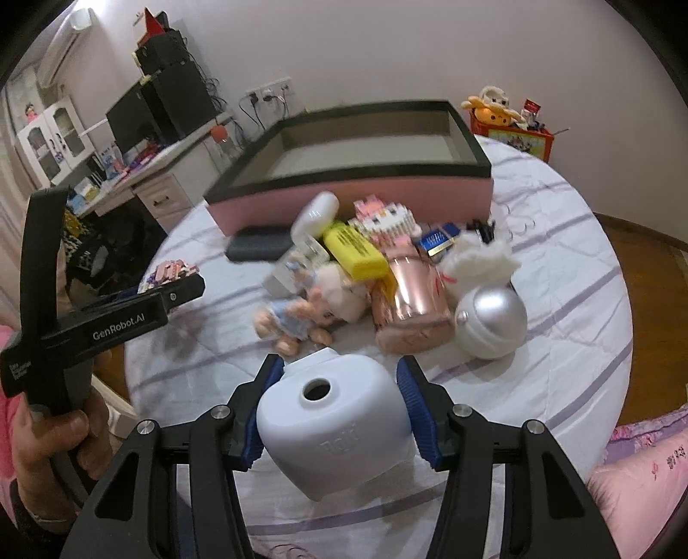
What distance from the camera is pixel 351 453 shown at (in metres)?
0.071

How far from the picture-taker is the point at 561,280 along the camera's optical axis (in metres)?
0.154

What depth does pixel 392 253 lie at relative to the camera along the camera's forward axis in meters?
0.161

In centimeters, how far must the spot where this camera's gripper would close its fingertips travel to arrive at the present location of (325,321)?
4.6

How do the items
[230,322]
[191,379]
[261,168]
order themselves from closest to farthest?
[191,379] → [230,322] → [261,168]

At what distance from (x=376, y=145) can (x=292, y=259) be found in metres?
0.267

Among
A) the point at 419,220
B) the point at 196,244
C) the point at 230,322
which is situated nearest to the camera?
the point at 230,322

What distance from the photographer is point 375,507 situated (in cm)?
10.4

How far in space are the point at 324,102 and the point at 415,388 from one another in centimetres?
128.8

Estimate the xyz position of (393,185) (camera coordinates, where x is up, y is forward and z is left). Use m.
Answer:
(0.091, 0.205, -0.046)

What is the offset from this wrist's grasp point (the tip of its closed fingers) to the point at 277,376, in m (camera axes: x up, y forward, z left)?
(0.003, -0.026, 0.026)

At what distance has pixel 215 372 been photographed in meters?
0.178

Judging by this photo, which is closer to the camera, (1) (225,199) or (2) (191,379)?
(2) (191,379)

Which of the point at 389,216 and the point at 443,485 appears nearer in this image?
the point at 443,485

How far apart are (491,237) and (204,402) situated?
258 mm

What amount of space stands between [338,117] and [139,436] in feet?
1.477

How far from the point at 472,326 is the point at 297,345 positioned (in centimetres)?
11.2

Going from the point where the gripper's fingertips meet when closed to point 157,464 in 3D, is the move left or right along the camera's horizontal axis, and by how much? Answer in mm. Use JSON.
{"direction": "left", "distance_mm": 52}

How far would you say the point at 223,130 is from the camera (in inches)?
35.58

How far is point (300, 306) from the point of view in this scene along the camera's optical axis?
16.0 centimetres

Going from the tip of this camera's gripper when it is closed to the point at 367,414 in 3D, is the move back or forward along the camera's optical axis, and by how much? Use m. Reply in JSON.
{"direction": "back", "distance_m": 0.058}

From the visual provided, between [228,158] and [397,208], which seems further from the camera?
[228,158]

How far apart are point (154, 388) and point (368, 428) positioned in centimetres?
20.6

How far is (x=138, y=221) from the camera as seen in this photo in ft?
4.484

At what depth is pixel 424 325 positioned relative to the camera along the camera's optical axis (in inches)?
5.47

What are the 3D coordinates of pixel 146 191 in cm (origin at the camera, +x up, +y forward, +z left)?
(46.0, 88.6, 85.5)

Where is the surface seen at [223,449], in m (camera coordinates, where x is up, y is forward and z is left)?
(-0.044, 0.062, 0.033)
